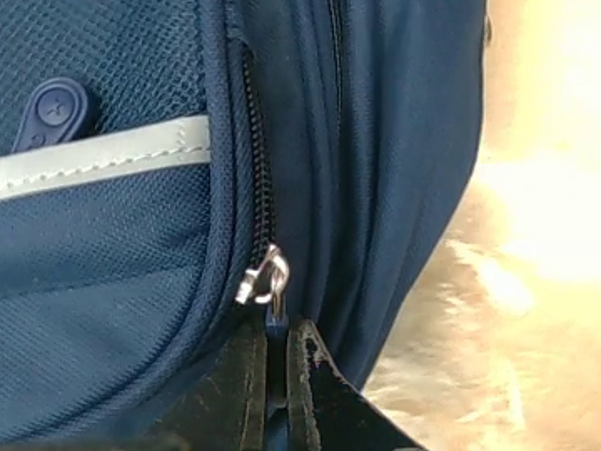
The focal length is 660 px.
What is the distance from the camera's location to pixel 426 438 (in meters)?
0.230

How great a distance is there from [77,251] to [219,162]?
38 millimetres

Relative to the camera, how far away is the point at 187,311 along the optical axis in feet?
0.467

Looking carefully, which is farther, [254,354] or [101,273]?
[101,273]

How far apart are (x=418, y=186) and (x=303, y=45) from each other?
42mm

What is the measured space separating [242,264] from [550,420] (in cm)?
14.1

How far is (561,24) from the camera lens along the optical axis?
215mm

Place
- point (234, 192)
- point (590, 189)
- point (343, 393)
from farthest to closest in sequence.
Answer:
point (590, 189) > point (234, 192) > point (343, 393)

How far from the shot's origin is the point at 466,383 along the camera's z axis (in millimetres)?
227

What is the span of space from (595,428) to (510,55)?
0.128 meters

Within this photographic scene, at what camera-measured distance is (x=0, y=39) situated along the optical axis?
0.487 ft

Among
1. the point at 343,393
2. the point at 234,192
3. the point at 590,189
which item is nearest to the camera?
the point at 343,393

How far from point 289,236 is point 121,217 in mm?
37

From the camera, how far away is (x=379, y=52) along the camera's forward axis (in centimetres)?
15.7

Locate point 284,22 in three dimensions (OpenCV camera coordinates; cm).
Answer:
(-0.4, -4.5, 14.9)

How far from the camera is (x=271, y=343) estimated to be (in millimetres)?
134

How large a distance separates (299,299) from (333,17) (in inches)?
2.60

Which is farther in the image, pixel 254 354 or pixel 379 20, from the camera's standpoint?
pixel 379 20

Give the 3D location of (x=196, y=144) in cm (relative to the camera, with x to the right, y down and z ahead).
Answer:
(-2.2, -1.7, 13.9)

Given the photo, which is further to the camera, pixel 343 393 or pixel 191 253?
pixel 191 253

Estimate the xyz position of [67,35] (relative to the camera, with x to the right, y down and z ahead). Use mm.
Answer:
(-52, -42, 146)

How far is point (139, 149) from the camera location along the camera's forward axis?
139mm

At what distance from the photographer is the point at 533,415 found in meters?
0.224
